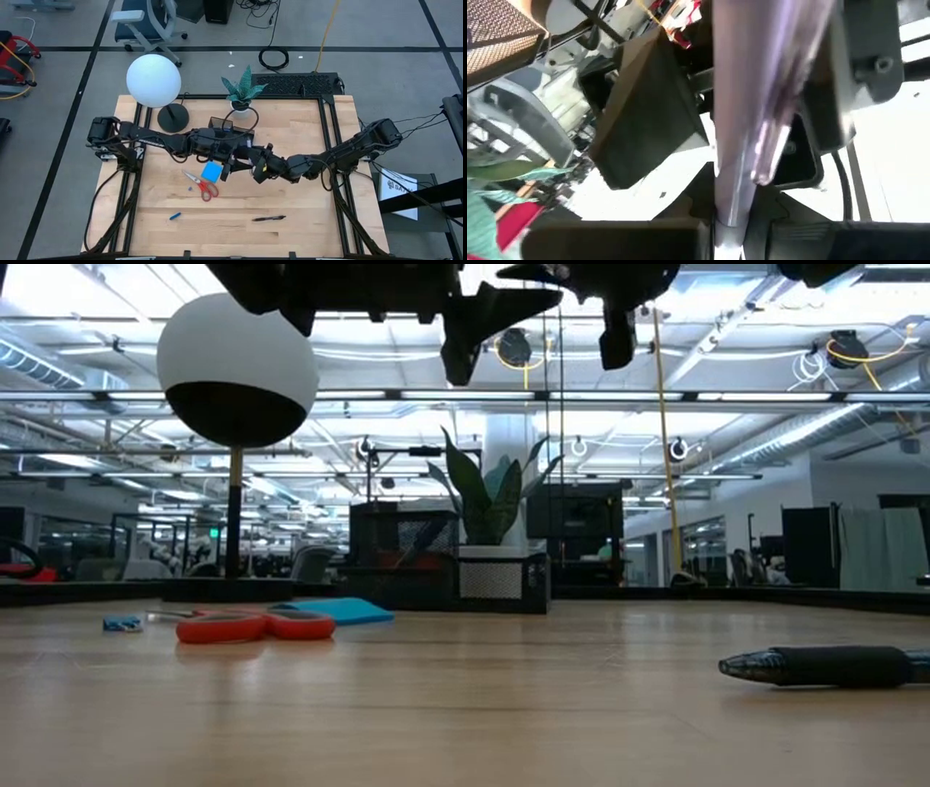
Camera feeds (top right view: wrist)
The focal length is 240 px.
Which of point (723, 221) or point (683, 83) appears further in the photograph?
point (683, 83)

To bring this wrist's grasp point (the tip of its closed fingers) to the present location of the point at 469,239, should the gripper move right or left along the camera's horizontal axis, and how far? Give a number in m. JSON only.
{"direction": "left", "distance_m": 0.304}

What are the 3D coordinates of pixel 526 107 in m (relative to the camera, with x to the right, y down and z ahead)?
(-0.979, -0.131, 1.311)

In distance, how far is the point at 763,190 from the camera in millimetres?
74

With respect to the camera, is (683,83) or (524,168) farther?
(524,168)

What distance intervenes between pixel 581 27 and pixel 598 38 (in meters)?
0.059

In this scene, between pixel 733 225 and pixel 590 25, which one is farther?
pixel 590 25

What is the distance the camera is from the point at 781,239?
5.3 cm

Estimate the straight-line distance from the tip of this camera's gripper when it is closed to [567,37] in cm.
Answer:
57.1

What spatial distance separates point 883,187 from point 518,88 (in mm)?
2223

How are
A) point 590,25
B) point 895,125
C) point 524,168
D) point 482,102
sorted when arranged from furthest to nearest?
point 895,125, point 482,102, point 590,25, point 524,168

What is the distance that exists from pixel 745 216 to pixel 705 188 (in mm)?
15

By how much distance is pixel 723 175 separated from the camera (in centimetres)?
6.4

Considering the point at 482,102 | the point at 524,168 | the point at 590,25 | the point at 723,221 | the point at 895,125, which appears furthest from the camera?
the point at 895,125

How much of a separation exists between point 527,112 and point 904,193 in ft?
7.625

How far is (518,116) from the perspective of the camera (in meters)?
1.367

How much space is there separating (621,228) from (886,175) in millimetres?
1976

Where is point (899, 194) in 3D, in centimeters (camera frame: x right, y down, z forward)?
(124.2, 39.4, 143.4)

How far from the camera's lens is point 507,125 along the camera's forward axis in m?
1.419

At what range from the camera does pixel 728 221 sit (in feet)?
0.242

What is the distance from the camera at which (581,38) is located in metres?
0.631

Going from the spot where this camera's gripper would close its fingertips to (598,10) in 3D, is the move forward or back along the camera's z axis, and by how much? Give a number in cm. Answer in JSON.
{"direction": "forward", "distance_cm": 44.9}

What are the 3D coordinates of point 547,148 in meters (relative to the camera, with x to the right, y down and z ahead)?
(-0.981, 0.116, 1.491)

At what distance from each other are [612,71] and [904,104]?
2.840m

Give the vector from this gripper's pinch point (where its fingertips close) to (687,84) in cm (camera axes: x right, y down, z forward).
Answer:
(-1.6, -4.1, 0.4)

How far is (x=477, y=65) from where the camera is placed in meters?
0.377

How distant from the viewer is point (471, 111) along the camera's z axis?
1339mm
